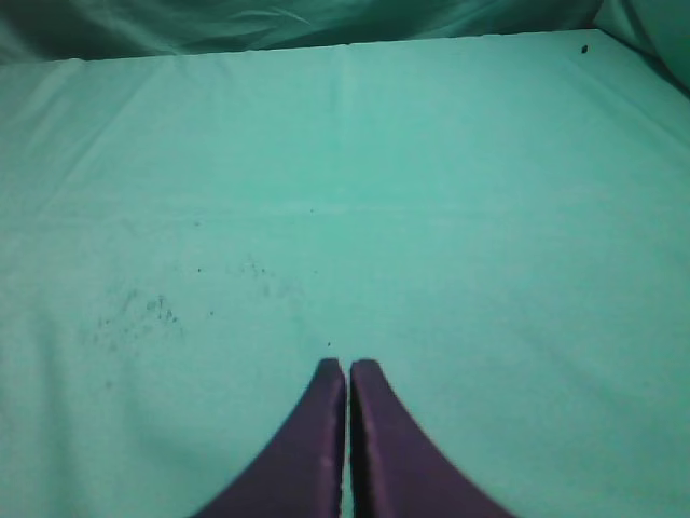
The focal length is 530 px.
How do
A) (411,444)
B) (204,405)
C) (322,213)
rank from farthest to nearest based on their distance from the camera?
(322,213), (204,405), (411,444)

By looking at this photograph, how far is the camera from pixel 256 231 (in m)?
0.37

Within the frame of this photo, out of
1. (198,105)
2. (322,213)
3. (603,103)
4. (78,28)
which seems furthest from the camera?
(78,28)

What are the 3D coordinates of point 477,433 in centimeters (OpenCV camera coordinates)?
(5.8, 8.6, 23.7)

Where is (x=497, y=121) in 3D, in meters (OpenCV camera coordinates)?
(0.130, -0.102, 0.458)

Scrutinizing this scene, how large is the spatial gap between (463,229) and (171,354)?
7.64 inches

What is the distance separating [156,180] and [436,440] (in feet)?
1.01

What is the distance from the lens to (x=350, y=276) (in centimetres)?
32.2

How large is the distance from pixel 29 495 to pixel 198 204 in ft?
0.72

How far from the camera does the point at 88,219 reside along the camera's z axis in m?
0.40

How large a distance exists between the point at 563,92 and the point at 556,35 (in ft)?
0.48

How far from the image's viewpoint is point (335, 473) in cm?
7.3

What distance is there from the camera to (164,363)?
0.932 feet

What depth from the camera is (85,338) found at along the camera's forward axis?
304mm

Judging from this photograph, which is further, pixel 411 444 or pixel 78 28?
pixel 78 28

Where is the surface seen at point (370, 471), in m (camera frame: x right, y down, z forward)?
(0.003, 0.033, 0.076)

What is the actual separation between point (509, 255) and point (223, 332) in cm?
17.6

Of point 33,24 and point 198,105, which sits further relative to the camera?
point 33,24

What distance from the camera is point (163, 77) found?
60.9cm

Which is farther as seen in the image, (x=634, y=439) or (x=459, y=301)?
(x=459, y=301)

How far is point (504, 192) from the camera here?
0.38 meters

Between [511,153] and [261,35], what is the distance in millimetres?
410

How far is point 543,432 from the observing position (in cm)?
23.4
